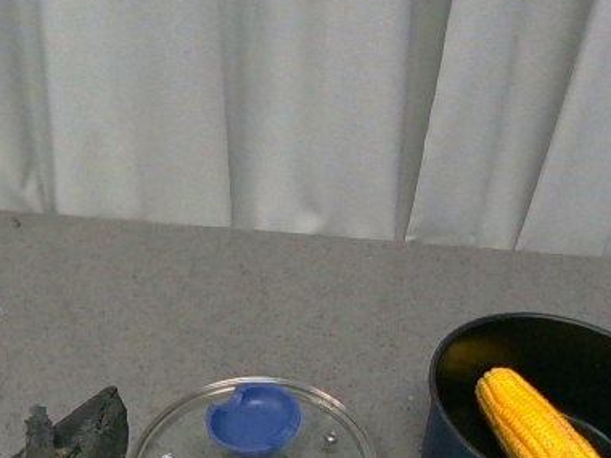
Between the surface at 50,217 and the surface at 409,306, the greater distance from the camera belongs to the surface at 50,217.
distance from the surface at 409,306 to the surface at 50,217 is roughly 42.3 cm
Between the surface at 114,280 and the surface at 20,172, the greater distance from the camera belongs to the surface at 20,172.
